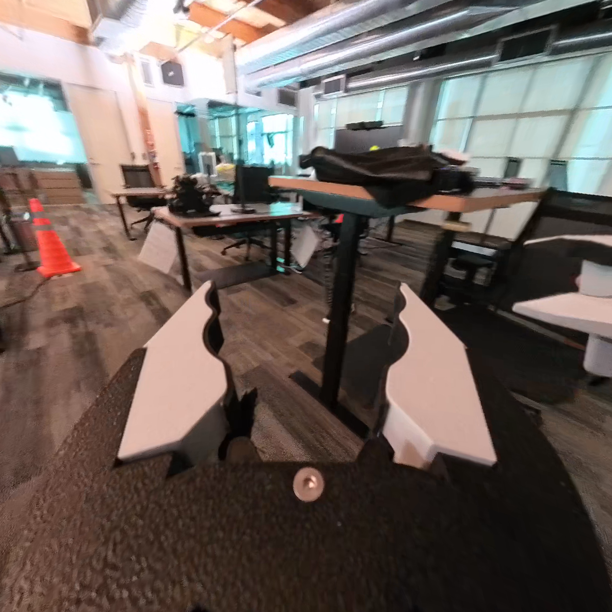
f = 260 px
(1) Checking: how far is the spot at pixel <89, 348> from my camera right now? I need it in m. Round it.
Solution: approximately 1.65 m
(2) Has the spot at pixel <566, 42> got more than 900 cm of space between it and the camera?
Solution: no
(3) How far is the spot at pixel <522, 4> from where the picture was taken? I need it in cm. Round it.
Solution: approximately 281 cm
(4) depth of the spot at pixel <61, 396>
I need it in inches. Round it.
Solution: approximately 52 in
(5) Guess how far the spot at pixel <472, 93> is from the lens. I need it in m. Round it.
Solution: approximately 4.95 m
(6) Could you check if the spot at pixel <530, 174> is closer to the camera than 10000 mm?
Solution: yes
